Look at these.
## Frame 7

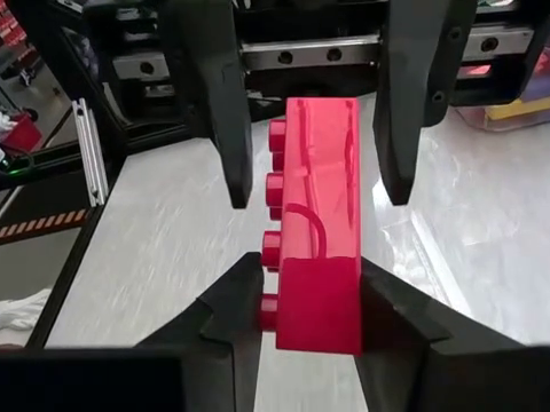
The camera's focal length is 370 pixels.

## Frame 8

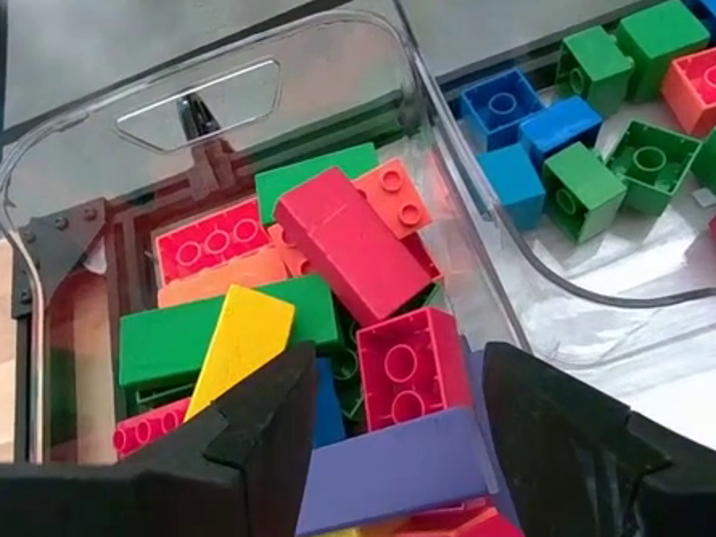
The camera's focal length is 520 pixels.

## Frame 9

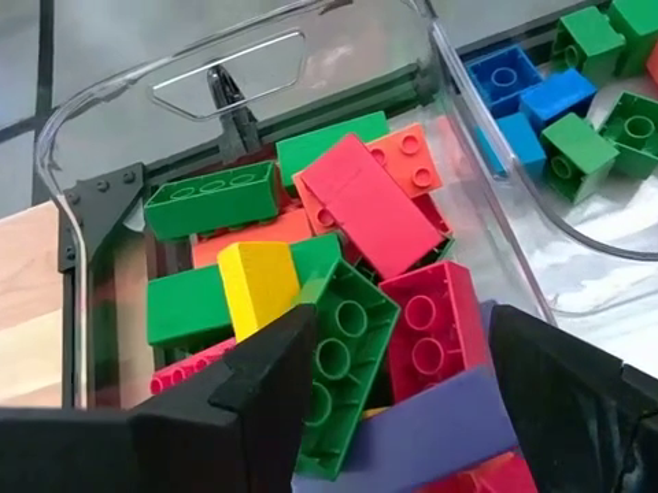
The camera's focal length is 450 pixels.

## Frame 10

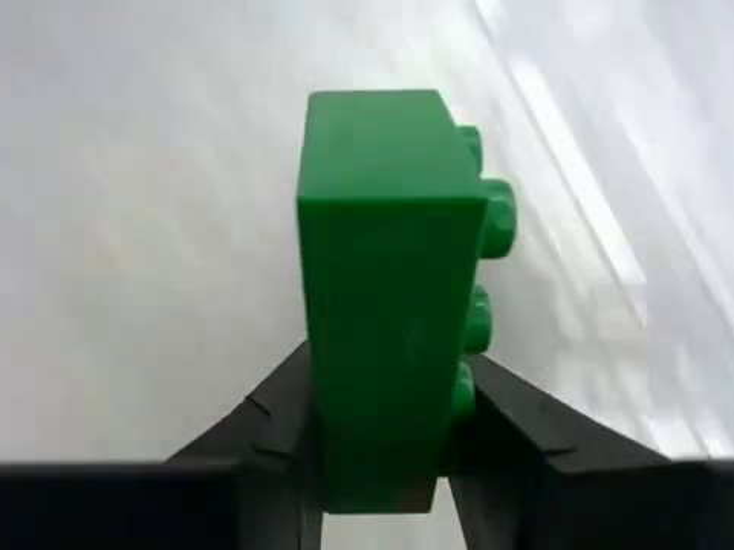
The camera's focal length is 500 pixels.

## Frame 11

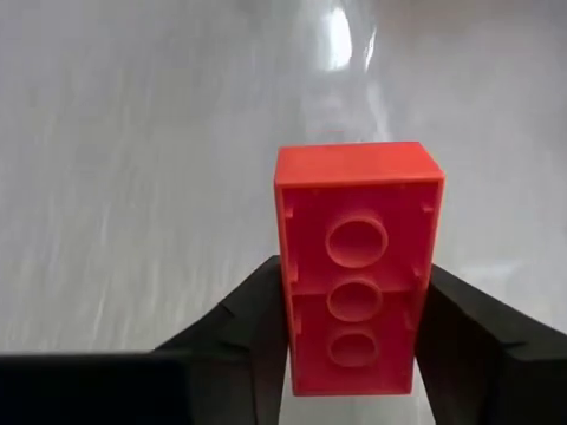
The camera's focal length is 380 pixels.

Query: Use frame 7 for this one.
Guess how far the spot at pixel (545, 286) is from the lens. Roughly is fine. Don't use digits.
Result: two hundred seventy-three millimetres
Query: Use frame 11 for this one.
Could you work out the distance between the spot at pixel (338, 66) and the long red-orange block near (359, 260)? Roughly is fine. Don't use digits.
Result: two hundred five millimetres
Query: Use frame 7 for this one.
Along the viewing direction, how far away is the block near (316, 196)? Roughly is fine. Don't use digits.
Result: ninety-six millimetres
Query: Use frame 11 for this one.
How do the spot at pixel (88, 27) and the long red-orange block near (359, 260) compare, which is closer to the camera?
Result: the long red-orange block near (359, 260)
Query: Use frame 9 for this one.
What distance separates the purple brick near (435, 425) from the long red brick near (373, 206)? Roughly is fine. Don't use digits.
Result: ninety millimetres
